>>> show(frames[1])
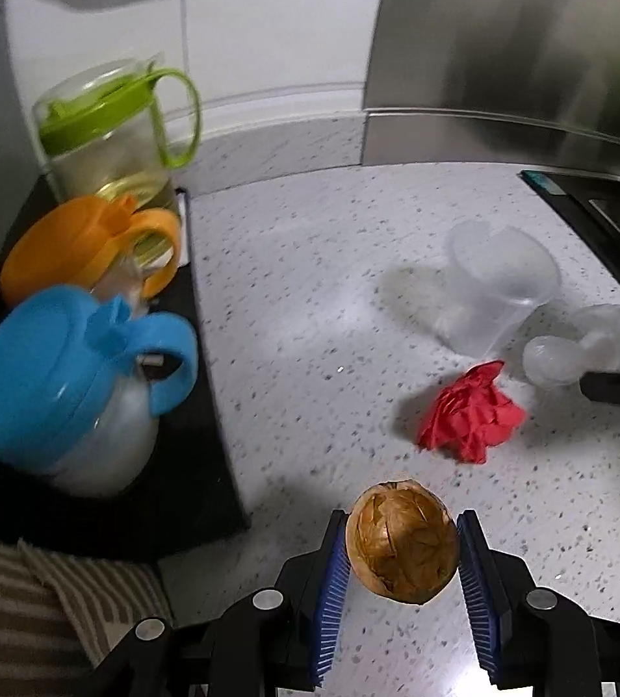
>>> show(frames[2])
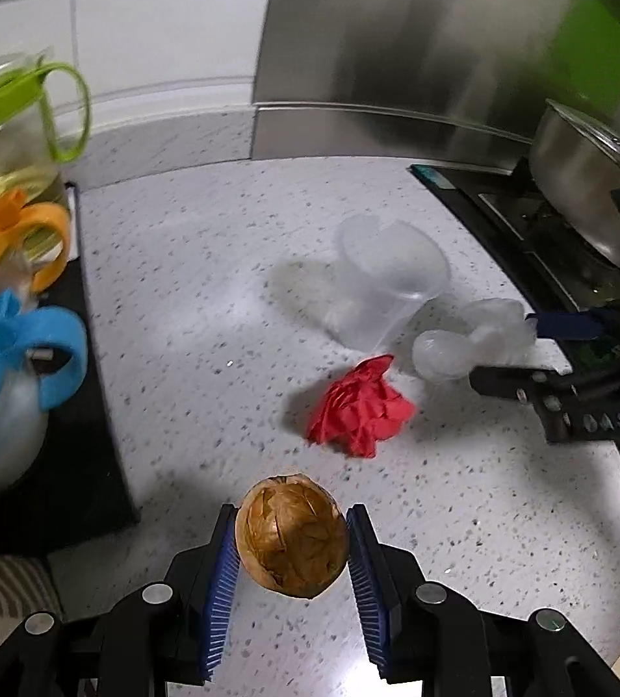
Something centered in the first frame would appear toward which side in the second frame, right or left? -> Left
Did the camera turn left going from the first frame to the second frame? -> No
